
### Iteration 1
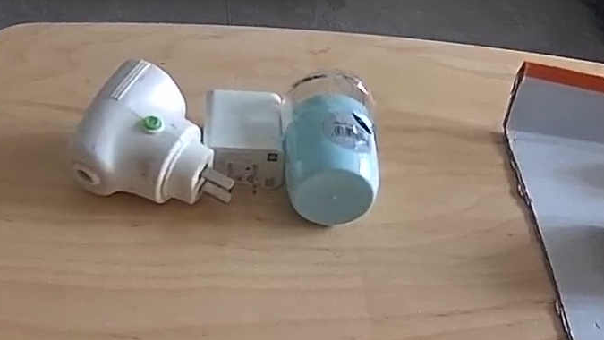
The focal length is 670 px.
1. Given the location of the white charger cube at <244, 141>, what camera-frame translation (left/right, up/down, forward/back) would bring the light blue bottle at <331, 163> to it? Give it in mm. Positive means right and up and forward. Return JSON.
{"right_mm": -38, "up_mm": 13, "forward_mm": 30}

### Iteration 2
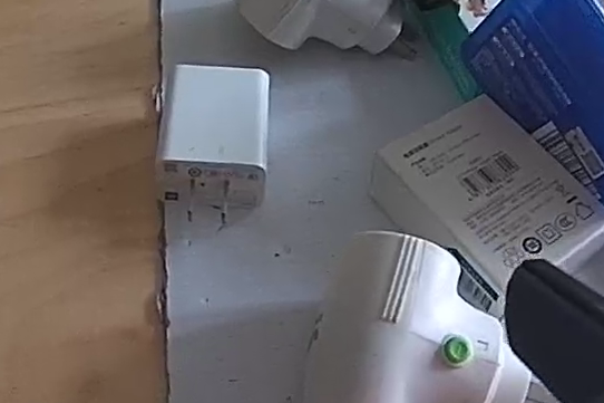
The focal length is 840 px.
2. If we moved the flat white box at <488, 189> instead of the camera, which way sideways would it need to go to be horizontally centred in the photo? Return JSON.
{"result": "left"}
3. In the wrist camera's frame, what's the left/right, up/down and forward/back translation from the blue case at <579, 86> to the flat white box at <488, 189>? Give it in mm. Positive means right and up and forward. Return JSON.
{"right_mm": -29, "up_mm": -36, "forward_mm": 13}
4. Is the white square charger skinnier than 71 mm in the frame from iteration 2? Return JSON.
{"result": true}
